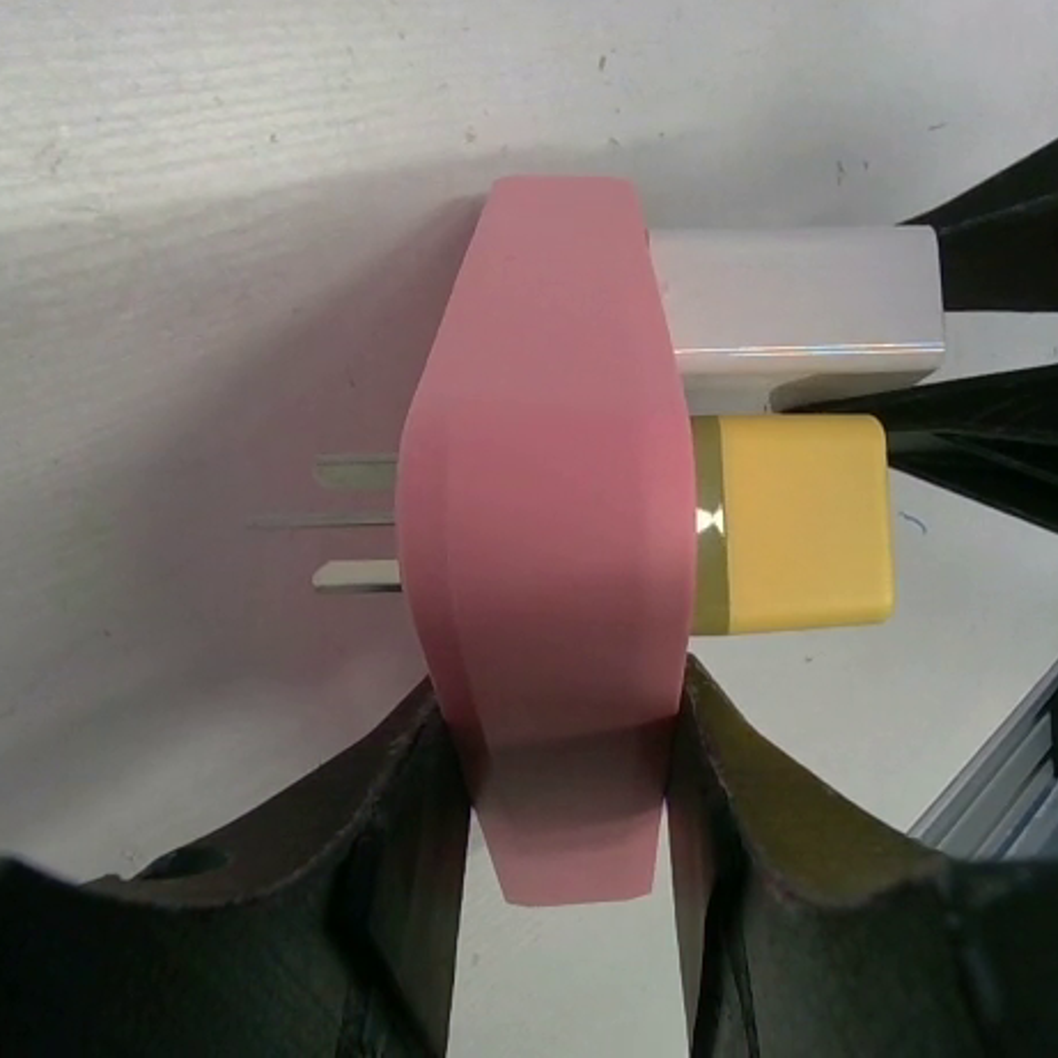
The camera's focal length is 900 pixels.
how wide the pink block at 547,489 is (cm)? Approximately 3.1 cm.
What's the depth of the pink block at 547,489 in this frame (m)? Depth: 0.093 m.
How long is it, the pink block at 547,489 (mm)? It's about 129 mm long.
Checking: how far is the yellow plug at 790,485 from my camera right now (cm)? I'd estimate 16.1 cm.
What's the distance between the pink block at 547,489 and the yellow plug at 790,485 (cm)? It's about 7.8 cm.
